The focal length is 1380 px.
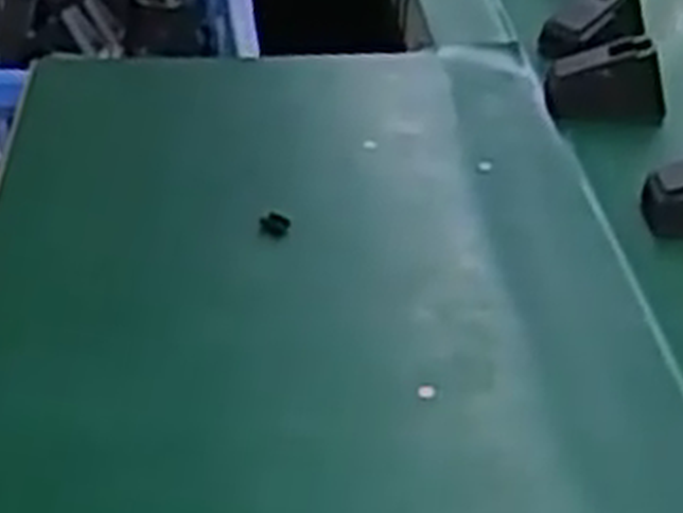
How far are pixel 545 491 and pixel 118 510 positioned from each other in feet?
0.501

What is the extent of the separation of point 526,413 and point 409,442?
0.048m

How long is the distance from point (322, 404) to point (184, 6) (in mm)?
664

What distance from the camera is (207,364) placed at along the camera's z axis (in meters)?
0.561

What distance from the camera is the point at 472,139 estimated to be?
2.357ft

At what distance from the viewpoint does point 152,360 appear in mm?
565

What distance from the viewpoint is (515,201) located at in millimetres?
674

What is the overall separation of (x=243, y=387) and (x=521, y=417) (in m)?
0.108

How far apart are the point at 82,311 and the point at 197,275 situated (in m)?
0.054

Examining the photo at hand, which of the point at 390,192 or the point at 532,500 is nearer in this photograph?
the point at 532,500

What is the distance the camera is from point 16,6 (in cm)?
108.7

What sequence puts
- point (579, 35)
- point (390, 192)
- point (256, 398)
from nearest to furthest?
point (256, 398), point (390, 192), point (579, 35)

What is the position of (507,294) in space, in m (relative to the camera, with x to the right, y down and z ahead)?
(0.072, 0.016, 0.601)

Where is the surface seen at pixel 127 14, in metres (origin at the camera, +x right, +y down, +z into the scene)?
(-0.177, -0.201, 1.137)

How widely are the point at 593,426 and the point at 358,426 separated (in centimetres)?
8.7

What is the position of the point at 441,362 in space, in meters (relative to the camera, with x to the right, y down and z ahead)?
(0.040, 0.042, 0.557)

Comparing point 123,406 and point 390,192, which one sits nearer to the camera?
point 123,406

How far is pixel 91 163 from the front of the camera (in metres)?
0.747

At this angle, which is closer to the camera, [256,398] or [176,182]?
[256,398]

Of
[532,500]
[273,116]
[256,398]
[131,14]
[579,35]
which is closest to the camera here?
[532,500]

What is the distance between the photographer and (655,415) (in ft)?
1.699

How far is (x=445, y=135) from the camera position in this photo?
71.9cm

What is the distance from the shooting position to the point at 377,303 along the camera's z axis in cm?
58.6
